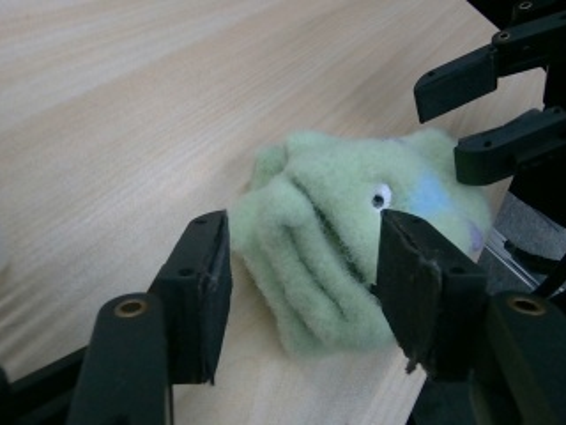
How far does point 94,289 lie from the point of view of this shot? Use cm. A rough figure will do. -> Approximately 13 cm.
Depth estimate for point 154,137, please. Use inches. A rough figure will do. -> Looks like 7 in.
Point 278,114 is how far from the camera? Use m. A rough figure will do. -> The camera is 0.20 m from point 278,114.
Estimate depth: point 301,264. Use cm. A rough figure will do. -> Estimated at 13 cm.
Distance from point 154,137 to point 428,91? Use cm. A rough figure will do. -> Estimated: 13 cm.
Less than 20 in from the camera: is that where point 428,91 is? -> yes
